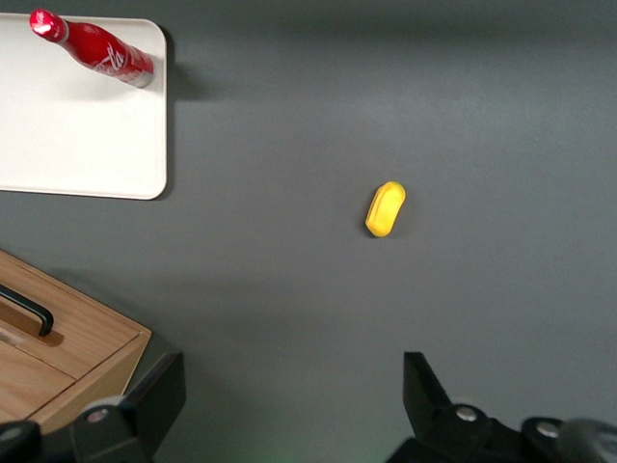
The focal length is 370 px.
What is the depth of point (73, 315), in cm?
55.8
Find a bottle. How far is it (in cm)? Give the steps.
Position in the image: (94, 48)
Edges: (83, 64), (101, 28)
Apparent size = √((101 - 83)² + (64 - 28)²) = 40 px
True size ≈ 4.9 cm
Depth = focal length · true size / apparent size = 370 · 4.9 / 40 = 45.3 cm
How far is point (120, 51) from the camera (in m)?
0.472
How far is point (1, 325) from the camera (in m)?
0.475
